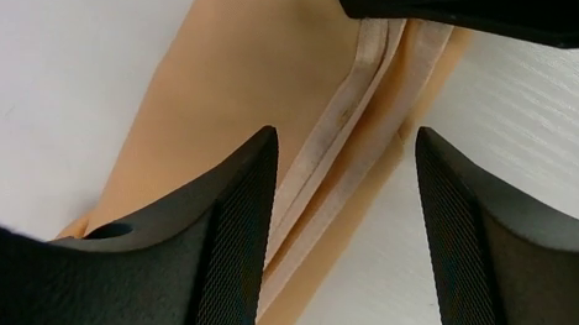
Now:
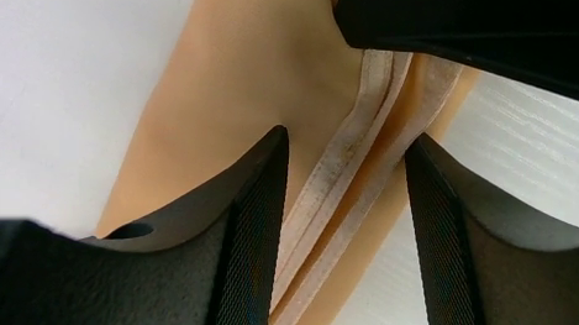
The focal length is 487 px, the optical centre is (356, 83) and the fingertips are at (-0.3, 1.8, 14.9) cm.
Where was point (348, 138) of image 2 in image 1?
[343, 103]
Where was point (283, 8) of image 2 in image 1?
out of view
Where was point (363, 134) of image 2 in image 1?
[358, 99]
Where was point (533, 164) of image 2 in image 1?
[525, 132]
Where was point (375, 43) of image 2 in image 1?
[371, 12]
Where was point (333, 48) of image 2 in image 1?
[333, 19]
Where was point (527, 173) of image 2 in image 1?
[520, 140]
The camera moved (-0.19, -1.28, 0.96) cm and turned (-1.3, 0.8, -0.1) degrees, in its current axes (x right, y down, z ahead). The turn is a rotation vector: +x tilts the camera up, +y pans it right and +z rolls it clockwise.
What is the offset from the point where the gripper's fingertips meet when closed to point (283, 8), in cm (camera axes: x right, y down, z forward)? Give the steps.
Same point in image 1: out of view, so can't triangulate
Estimated depth ≈ 14.6 cm
Right of the camera = (x - centre x) × depth / focal length = (283 - 356) × 14.6 / 487 = -2.2 cm
Down from the camera = (y - centre y) × depth / focal length = (8 - 83) × 14.6 / 487 = -2.2 cm
From the fingertips = (right, down, depth) - fingertips = (-2.2, -2.2, 14.6) - (-0.3, 1.8, 14.9) = (-1.9, -4.0, -0.3) cm
Is that point where the fingertips would close? no
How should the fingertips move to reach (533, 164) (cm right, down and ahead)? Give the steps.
Same point in image 1: (525, 132)
Lens distortion: small
Corrected for the turn = (525, 132) rotated by (1.3, -0.8, 0.1) degrees = (517, 121)
Shift in y = 121 - 164 = -43 px
Pixels from centre = 121 - 83 = 38 px
Depth = (focal length × move down - pixels from centre × move ahead) / shift = (487 × (-1.28) - 38 × 0.96) / (-43) = (-623.36 - 36.48) / (-43) = -659.84 / (-43) = 15.3 cm
Right of the camera = (x - centre x) × depth / focal length = (533 - 356) × 15.3 / 487 = 5.6 cm
Down from the camera = (y - centre y) × depth / focal length = (164 - 83) × 15.3 / 487 = 2.5 cm
From the fingertips = (right, down, depth) - fingertips = (5.6, 2.5, 15.3) - (-0.3, 1.8, 14.9) = (5.9, 0.7, 0.4) cm
Is that point where the fingertips would close? no
